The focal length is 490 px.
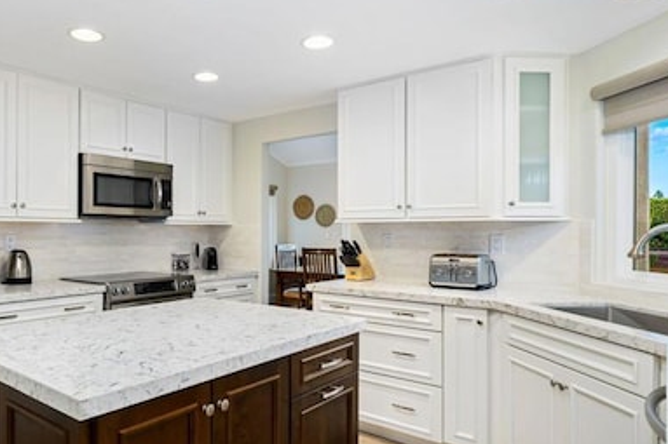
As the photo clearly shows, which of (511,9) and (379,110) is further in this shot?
(379,110)

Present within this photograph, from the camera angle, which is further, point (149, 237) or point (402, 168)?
point (149, 237)

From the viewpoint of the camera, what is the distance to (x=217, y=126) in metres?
4.33

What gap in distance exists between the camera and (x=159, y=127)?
3787mm

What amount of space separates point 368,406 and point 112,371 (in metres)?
2.22

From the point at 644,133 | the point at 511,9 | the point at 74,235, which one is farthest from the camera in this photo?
the point at 74,235

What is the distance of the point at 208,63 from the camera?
287cm

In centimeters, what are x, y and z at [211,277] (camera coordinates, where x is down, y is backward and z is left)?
(45, -379, 99)

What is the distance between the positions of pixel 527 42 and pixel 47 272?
3.37m

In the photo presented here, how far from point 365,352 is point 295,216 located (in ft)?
20.6

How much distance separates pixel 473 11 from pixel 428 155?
3.16 feet

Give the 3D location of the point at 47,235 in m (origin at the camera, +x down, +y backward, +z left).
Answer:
(0.10, -3.26, 2.10)

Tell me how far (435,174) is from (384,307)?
34.3 inches

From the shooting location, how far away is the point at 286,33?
2517 millimetres

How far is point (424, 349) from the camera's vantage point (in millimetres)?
2889

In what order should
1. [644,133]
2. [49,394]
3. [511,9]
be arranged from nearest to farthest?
[49,394], [511,9], [644,133]

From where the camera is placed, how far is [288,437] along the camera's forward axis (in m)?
1.56

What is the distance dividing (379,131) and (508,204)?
0.92 meters

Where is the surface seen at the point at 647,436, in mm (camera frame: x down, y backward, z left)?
(732, -1858, -1036)

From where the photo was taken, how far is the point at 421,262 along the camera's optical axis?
357 centimetres

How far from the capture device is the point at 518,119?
3.04 metres

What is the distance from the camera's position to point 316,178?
9.07 m

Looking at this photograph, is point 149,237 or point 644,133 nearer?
point 644,133
